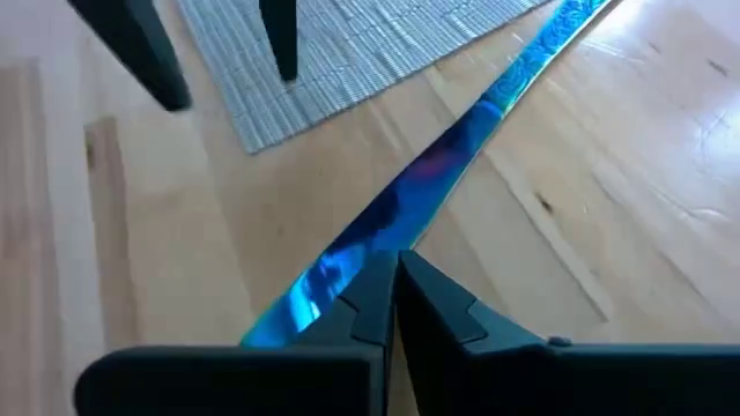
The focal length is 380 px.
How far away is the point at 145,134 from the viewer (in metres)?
0.151

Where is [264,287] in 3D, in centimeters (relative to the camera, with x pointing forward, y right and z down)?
(11.7, -3.2, 2.4)

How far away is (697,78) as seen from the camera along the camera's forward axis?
127mm

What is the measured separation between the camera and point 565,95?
5.18 inches

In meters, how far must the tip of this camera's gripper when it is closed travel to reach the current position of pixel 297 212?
0.042

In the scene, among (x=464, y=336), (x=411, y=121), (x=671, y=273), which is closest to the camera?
(x=464, y=336)

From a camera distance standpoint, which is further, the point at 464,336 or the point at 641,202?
the point at 641,202

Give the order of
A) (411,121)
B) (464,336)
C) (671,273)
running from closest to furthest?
(464,336) → (671,273) → (411,121)

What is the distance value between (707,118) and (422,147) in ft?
0.301

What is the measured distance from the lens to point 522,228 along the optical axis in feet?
0.373

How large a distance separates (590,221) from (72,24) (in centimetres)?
25.1

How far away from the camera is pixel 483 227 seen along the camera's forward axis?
11.6 cm

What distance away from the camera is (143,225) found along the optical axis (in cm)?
13.3

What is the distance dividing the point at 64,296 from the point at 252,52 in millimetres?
116

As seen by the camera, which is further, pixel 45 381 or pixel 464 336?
pixel 45 381

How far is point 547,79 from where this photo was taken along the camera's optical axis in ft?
0.445

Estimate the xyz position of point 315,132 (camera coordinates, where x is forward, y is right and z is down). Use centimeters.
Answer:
(13.9, -2.0, -2.8)

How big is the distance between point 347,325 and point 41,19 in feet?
0.802

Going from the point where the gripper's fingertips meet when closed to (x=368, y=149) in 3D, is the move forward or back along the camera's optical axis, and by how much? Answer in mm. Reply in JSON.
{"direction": "forward", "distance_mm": 24}

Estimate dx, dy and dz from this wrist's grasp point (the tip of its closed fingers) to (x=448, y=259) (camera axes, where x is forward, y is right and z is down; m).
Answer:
(0.004, 0.013, -0.003)

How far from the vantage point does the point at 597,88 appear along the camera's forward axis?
131 mm

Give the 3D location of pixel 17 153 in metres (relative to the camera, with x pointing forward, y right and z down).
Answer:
(0.157, -0.147, -0.024)

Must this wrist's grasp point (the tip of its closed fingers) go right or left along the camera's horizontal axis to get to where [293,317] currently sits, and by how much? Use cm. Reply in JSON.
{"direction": "left", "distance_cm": 3.3}

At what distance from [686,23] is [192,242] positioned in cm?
19.3

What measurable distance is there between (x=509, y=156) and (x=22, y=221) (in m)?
0.180

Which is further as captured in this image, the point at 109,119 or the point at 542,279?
the point at 109,119

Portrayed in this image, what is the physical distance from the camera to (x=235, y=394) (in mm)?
37
